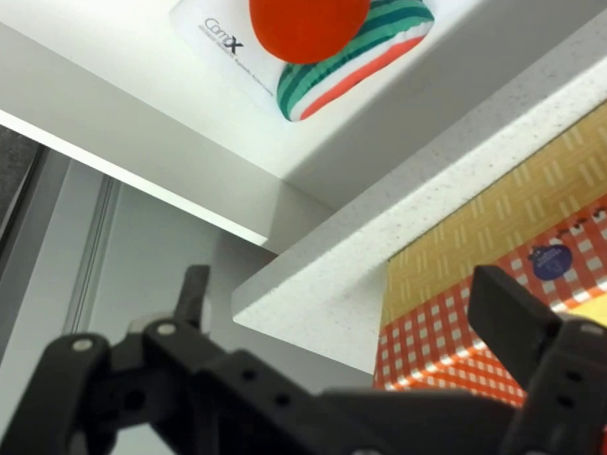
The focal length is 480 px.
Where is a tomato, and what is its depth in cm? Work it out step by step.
Location: (309, 20)
Edge pixels: (252, 23), (362, 23)
Span in the image = 362 - 252 = 110 px
Physical span: about 7.5 cm
Depth = focal length * physical span / span in the image = 480 * 7.5 / 110 = 32.7 cm
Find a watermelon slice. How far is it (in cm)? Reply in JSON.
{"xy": [355, 65], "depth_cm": 36.3}
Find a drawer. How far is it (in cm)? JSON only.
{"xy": [105, 107], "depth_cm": 41.3}
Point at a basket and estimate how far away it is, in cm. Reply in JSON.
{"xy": [518, 212], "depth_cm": 26.3}
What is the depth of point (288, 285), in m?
0.385
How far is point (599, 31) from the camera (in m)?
0.247
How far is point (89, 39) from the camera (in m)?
0.402
